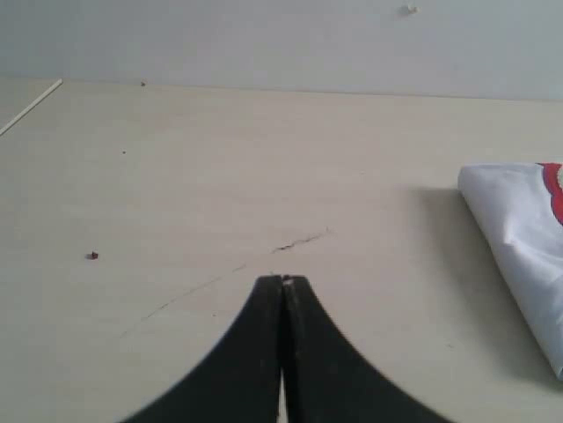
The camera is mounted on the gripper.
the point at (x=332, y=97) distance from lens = 26.0 inches
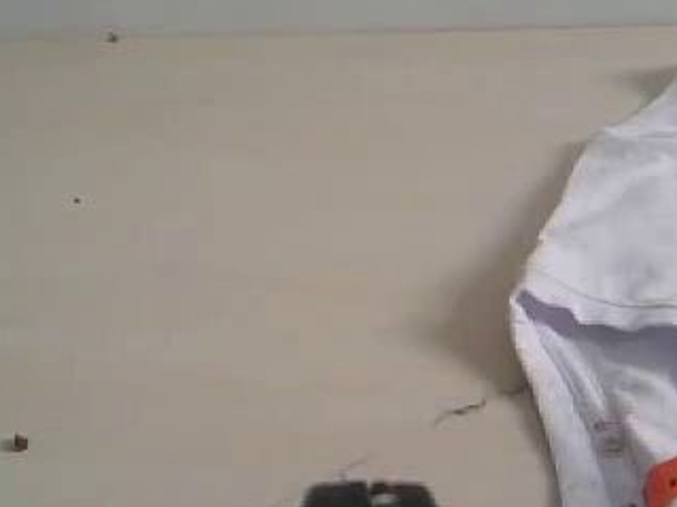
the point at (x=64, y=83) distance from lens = 25.4 inches
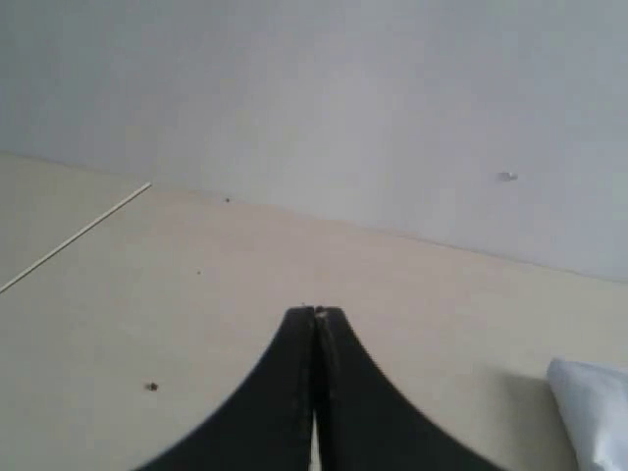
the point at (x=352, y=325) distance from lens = 20.1 inches
